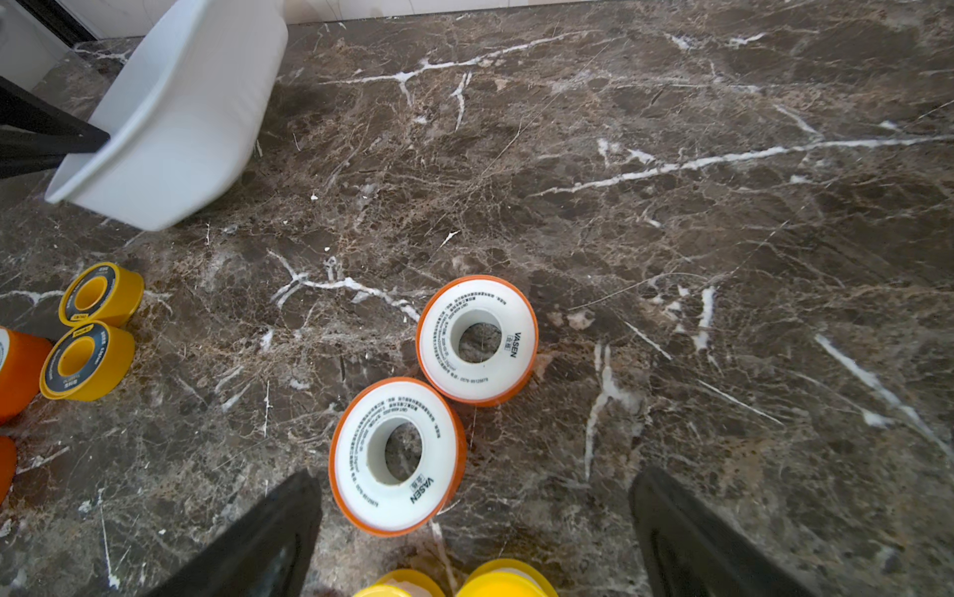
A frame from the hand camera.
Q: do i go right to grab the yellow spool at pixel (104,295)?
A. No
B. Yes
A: A.
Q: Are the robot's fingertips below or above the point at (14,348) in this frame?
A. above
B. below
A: B.
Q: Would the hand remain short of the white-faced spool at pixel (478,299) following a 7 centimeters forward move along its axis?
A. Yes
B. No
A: A.
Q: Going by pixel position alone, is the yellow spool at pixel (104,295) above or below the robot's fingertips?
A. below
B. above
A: B.
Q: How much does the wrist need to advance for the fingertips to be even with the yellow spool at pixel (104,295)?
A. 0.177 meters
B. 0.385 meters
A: A.
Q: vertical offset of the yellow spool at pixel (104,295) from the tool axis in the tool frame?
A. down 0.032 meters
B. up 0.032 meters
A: A.
